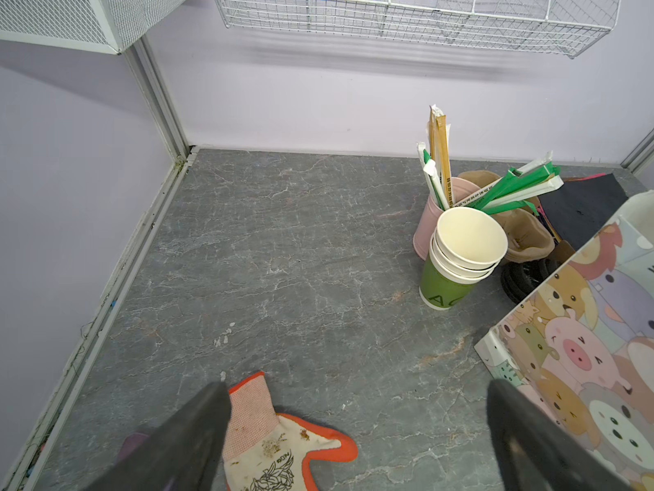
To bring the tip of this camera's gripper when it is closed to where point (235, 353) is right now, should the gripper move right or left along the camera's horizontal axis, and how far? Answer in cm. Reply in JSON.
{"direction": "left", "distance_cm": 13.3}

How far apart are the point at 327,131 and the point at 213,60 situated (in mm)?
263

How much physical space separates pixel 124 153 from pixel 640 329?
72.2 cm

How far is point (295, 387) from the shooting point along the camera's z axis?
0.367m

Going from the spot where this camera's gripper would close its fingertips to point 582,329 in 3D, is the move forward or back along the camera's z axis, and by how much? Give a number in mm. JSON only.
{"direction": "forward", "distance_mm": 133}

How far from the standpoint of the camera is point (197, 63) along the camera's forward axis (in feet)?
1.879

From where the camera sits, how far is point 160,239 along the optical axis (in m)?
0.510

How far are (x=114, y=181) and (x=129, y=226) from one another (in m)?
0.079

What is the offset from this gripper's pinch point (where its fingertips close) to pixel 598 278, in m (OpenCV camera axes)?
(0.211, -0.024, 0.109)

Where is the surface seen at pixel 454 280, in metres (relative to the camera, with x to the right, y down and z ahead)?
(0.170, 0.043, 0.350)

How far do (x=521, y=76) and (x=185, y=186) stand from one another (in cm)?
75.2

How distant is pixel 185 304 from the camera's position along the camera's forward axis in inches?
17.18

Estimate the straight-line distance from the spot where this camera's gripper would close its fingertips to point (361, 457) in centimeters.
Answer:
29.2

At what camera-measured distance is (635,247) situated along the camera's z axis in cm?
17.5

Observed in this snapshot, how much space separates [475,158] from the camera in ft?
2.294

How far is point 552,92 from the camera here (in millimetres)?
583

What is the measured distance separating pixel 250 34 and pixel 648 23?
779 mm

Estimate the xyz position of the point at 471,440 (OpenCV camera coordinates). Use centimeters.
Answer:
(18.0, 22.5, 32.7)

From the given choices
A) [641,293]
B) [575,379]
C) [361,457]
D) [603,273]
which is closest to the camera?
[641,293]

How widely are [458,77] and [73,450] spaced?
0.828 metres

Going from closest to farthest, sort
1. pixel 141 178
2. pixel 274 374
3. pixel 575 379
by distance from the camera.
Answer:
pixel 575 379
pixel 274 374
pixel 141 178

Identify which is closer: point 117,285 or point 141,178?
point 117,285

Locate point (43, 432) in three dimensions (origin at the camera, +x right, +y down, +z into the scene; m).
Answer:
(-0.345, 0.214, 0.373)

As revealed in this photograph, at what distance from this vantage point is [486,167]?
66.0 centimetres

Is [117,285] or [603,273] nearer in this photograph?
[603,273]

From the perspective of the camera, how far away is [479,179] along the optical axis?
54.9cm

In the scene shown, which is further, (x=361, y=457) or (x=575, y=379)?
(x=361, y=457)
